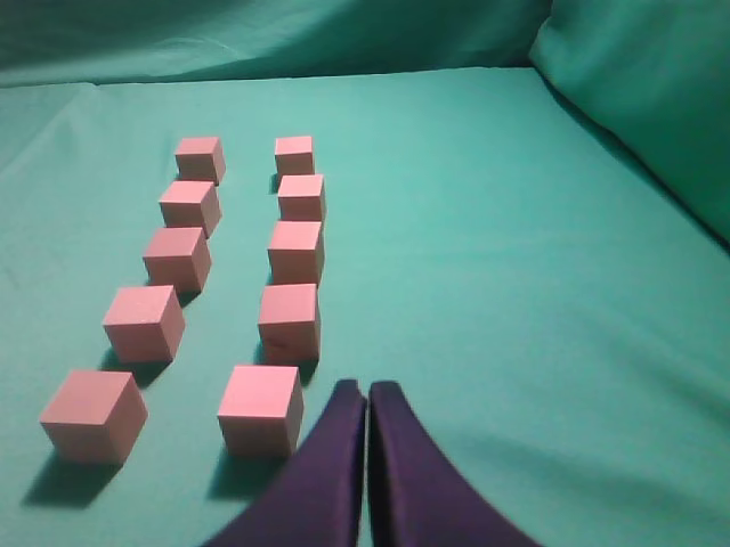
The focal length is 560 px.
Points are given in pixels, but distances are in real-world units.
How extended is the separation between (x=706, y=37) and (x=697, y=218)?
0.121 meters

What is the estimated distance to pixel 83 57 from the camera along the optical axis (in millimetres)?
679

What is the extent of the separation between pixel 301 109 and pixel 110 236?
0.250 m

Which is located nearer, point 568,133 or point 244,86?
point 568,133

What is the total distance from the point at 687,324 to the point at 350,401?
277 millimetres

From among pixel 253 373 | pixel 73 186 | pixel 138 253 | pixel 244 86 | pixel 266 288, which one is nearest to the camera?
pixel 253 373

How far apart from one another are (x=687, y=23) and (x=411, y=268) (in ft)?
0.840

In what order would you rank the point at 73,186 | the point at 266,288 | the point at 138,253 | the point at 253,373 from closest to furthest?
1. the point at 253,373
2. the point at 266,288
3. the point at 138,253
4. the point at 73,186

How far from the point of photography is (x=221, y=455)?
25.6cm

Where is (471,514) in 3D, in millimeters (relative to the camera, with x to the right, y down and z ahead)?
(13, 33, 71)

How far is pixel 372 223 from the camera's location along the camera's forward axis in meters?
0.407

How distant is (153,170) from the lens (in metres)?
0.479

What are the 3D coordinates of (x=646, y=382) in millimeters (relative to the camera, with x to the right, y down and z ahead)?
(139, 65, 282)

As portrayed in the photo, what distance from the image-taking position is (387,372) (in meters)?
0.292

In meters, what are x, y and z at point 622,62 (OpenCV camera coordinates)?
(0.209, -0.157, 0.464)

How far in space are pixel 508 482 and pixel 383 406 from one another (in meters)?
0.167

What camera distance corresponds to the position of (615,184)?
435mm

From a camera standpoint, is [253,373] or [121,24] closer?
[253,373]

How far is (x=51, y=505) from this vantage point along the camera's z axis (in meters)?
0.239

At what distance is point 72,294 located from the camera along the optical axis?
35.0 centimetres

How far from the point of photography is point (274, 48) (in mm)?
666

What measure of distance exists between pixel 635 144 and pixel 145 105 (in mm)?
475

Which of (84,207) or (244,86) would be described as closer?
(84,207)
